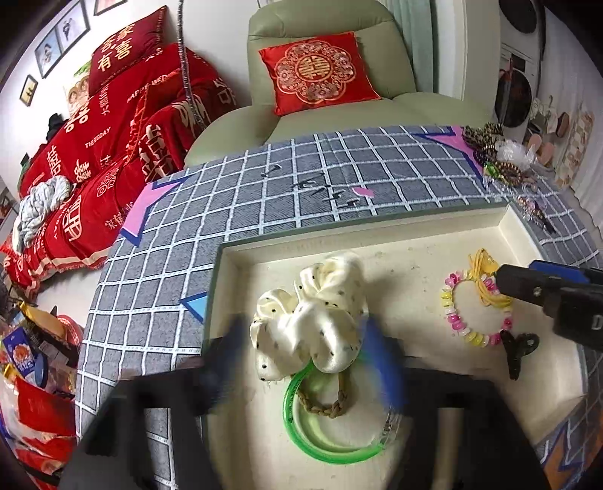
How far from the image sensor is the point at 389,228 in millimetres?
186

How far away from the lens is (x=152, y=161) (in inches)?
25.84

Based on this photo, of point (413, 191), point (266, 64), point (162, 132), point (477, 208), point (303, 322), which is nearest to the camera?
point (303, 322)

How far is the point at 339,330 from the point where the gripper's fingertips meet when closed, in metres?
0.03

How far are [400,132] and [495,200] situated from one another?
0.659 ft

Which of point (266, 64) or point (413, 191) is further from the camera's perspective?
point (266, 64)

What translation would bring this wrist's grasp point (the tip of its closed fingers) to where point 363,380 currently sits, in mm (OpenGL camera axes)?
(39, -47, -6)

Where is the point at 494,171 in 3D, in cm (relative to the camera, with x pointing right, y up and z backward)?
(26.0, 11.8, -22.2)

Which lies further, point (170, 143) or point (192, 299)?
point (170, 143)

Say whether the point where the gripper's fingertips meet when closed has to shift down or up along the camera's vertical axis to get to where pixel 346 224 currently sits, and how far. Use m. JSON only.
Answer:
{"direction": "up", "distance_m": 0.061}

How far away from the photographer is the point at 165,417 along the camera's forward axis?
13.1 centimetres

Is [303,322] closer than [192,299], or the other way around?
[303,322]

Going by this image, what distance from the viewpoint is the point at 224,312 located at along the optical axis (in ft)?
0.55

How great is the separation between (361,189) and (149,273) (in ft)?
0.88

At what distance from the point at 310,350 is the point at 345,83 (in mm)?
918

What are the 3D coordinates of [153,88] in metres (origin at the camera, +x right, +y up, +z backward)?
(-0.563, 0.633, -0.554)

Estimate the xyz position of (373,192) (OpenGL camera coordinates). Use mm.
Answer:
(78, 74, -246)

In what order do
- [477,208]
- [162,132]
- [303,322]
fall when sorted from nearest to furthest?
[303,322] < [477,208] < [162,132]

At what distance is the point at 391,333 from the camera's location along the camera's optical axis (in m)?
0.15

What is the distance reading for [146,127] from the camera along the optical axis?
1.864ft

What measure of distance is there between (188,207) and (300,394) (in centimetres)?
27.8

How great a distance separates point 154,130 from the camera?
580 mm

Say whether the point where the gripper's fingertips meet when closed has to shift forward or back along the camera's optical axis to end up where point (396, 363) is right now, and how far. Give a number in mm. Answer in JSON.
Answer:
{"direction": "back", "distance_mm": 53}

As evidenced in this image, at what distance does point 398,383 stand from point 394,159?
0.29m

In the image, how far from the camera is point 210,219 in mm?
266

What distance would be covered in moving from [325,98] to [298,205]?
0.71 meters

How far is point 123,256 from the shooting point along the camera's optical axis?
26.1cm
